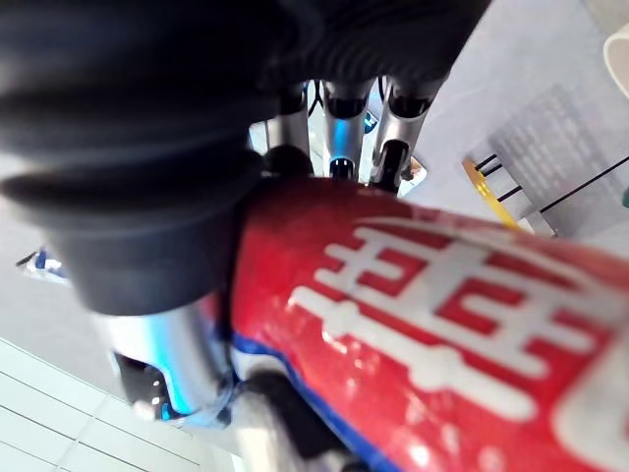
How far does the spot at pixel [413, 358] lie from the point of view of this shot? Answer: ~5.6cm
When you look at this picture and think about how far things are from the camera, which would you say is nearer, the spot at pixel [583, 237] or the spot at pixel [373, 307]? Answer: the spot at pixel [373, 307]
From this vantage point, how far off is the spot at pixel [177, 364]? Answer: ~7.5cm
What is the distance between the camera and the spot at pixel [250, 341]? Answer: ~7.3cm
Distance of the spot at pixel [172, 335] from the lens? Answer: ~7.0cm
